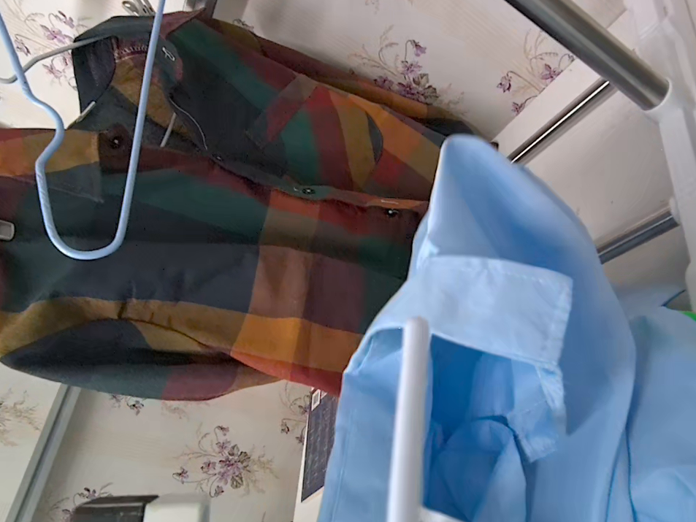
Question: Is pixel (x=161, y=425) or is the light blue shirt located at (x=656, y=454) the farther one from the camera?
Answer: I'd go with pixel (x=161, y=425).

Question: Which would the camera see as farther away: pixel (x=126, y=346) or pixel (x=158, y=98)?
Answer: Pixel (x=158, y=98) is the farther one.

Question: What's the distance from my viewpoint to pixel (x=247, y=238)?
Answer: 45.6 cm or so.

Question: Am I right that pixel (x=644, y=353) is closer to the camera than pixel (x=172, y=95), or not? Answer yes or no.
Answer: yes

